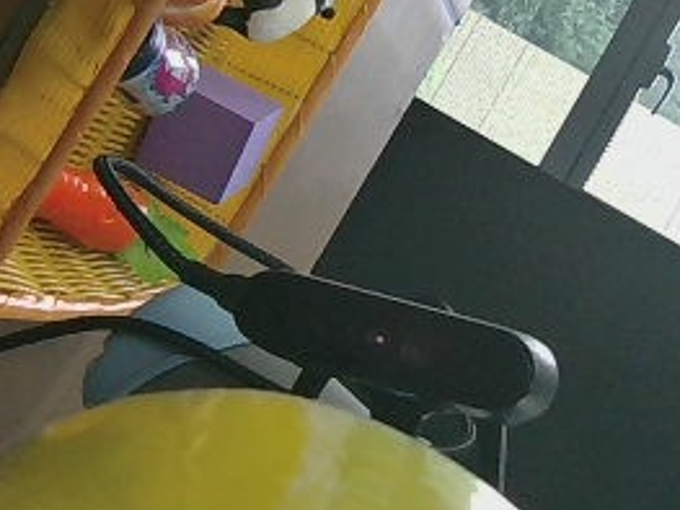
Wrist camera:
Q: What's the z-distance of point (122, 107) from the camera (millimeters)? Number only.
A: 729
Q: I'd like the distance from the camera to point (11, 498). Give it in millimeters. Number only.
A: 157
Q: Determine the distance from point (146, 371) to point (127, 389). Give it in millimeters. Number only.
A: 12
Q: Distance of point (91, 456) from the lens (millimeters)? Number only.
A: 164
Q: Tell me how far into the scene point (187, 1) sits, measured from the camera. Give it in millimeters. Number only.
A: 637
Q: What's the distance to point (58, 508) from the camera position (millimeters)? Number only.
A: 153
